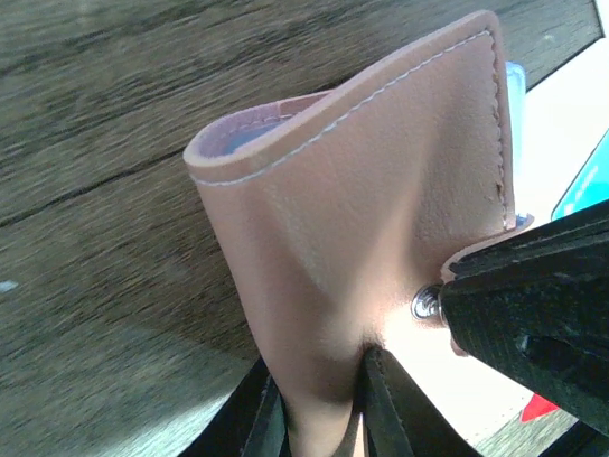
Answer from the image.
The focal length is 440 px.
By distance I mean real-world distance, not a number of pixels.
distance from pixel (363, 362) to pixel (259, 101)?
0.055 meters
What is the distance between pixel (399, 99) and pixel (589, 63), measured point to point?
0.080 meters
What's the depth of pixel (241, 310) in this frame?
0.093 meters
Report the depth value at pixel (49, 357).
0.080 meters
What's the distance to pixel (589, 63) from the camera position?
0.114 meters
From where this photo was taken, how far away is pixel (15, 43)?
0.063 meters
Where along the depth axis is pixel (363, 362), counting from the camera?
0.089 meters
